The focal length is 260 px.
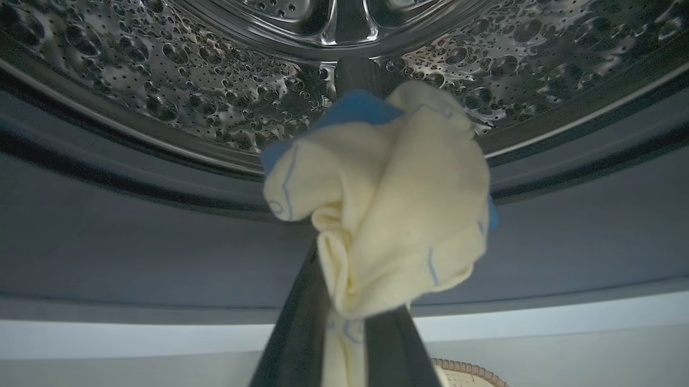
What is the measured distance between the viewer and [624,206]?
11.2 cm

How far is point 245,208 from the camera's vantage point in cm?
15.7

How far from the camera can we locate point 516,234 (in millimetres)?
139

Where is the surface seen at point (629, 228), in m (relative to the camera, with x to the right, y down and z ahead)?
(0.128, 0.018, 0.110)

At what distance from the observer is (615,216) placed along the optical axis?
11.3cm

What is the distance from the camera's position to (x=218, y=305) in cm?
13.4

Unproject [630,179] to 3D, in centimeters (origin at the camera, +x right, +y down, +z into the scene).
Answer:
(12.9, -0.5, 11.1)

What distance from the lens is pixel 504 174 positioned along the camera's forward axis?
0.150 metres

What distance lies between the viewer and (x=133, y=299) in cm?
10.9

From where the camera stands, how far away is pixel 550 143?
0.137 metres

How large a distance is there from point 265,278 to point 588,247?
16.1 cm

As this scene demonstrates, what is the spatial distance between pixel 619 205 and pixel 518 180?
4.4cm

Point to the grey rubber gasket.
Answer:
(135, 231)
